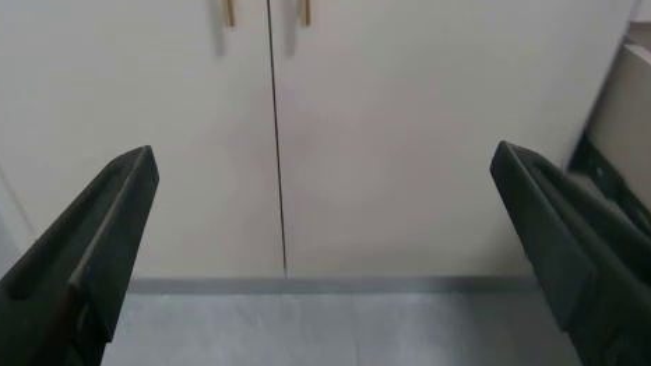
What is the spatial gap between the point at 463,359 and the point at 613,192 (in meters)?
0.392

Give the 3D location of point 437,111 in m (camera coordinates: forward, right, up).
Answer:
(0.601, 0.145, 0.094)

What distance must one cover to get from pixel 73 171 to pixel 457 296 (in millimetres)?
723

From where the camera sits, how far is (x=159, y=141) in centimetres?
59.6

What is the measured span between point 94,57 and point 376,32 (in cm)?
33.5

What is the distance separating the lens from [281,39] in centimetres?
52.2

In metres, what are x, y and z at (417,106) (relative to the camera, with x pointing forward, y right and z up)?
(0.594, 0.117, 0.099)

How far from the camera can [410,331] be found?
33.35 inches

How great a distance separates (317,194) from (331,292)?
287 mm

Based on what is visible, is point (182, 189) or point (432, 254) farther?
point (432, 254)

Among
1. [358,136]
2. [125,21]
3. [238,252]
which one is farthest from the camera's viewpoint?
[238,252]

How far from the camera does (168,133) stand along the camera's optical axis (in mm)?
590

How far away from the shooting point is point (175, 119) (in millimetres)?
577

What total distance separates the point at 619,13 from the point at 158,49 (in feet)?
1.757

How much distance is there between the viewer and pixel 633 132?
1.835 feet

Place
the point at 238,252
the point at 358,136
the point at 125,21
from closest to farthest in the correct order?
the point at 125,21 → the point at 358,136 → the point at 238,252

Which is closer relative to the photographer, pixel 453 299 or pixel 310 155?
pixel 310 155

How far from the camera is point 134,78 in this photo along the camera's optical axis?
536 mm

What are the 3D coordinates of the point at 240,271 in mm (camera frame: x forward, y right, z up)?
(786, -151, -156)

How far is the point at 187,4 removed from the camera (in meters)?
0.486

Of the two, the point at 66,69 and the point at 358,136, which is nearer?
the point at 66,69

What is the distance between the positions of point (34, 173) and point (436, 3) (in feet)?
1.906

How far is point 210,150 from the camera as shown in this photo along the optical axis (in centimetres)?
61.4
